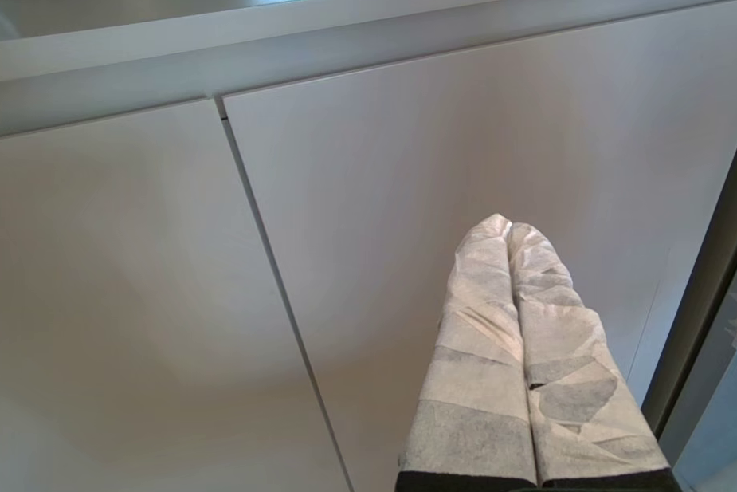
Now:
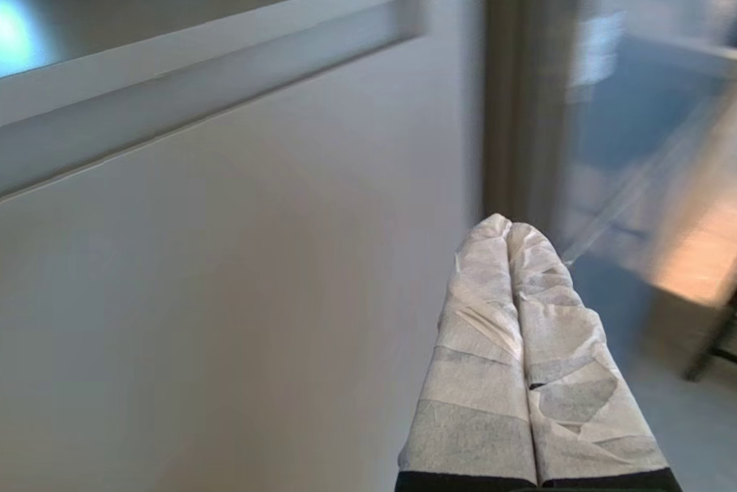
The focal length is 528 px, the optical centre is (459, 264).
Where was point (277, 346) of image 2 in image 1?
[550, 235]
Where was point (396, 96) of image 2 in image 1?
[713, 49]
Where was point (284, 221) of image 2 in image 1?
[597, 131]
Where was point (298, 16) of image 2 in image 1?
out of view
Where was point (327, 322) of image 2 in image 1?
[588, 231]
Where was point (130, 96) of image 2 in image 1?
[549, 4]
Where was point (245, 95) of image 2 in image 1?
[612, 21]
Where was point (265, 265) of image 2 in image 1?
[571, 163]
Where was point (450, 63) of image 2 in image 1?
out of view
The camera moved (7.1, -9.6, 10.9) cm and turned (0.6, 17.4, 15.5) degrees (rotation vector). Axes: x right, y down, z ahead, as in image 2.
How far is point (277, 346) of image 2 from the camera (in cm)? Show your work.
In image 1: (550, 235)
Lens distortion: small
Corrected for the turn = (550, 235) rotated by (-0.6, -17.4, -15.5) degrees = (380, 239)
Parallax in y = 239 - 346 = -107 px
Pixels from centre = 239 - 264 = -25 px
Depth = (focal length * move down - pixels from centre * move ahead) / parallax = (528 * (-9.6) - (-25) * 10.9) / (-107) = (-5068.8 - (-272.5)) / (-107) = -4796.3 / (-107) = 44.8 cm
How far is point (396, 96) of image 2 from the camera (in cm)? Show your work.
In image 1: (713, 49)
Lens distortion: small
Corrected for the turn = (713, 49) rotated by (-0.6, -17.4, -15.5) degrees = (478, 36)
Parallax in x = 478 - 396 = 82 px
Pixels from centre = 478 - 459 = 19 px
Depth = (focal length * move right - pixels from centre * move ahead) / parallax = (528 * 7.1 - 19 * 10.9) / 82 = (3748.8 - 207.1) / 82 = 3541.7 / 82 = 43.2 cm
